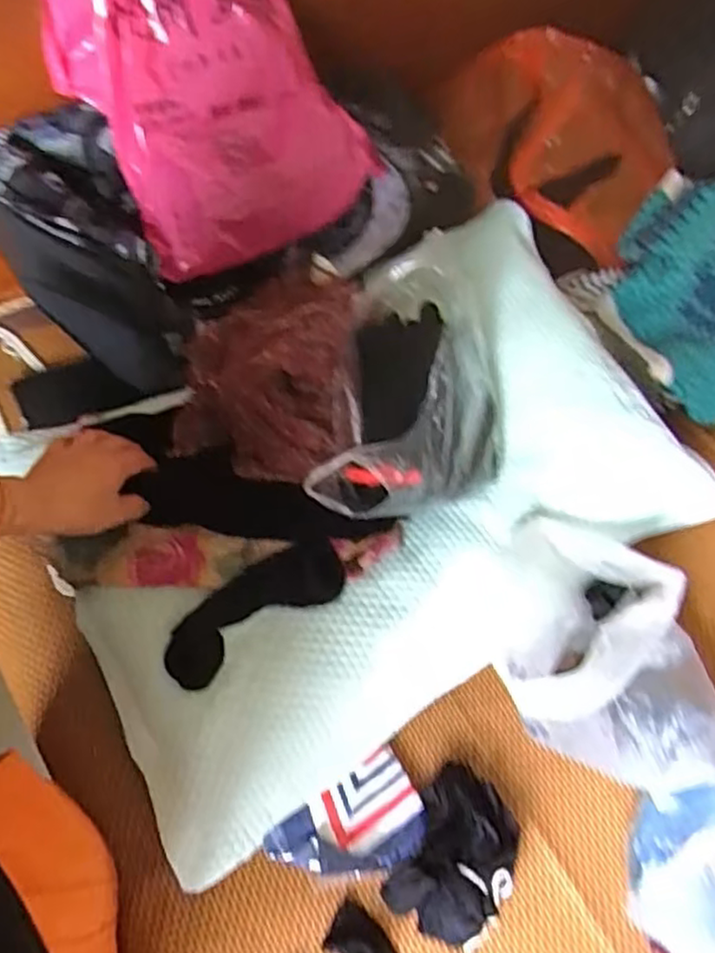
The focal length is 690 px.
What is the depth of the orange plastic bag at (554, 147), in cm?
95.8
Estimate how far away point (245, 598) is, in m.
0.612
